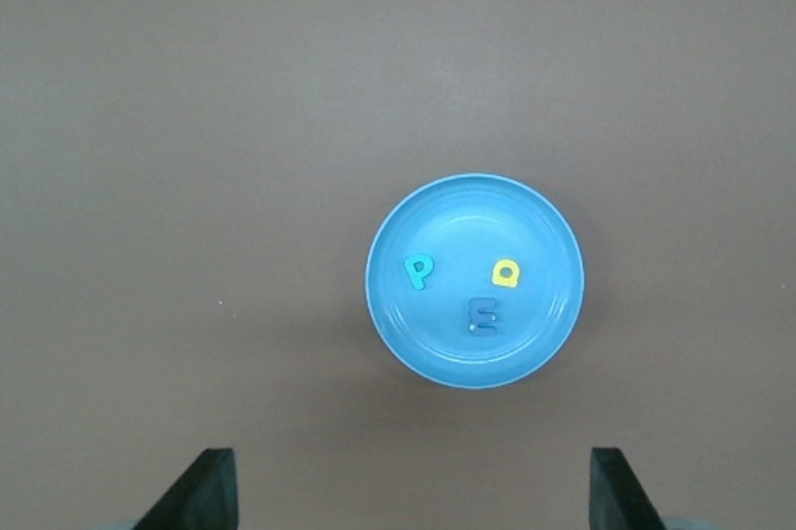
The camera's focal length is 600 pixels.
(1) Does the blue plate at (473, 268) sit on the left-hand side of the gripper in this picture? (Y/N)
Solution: N.
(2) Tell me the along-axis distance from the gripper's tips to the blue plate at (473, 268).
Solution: About 15.6 in.
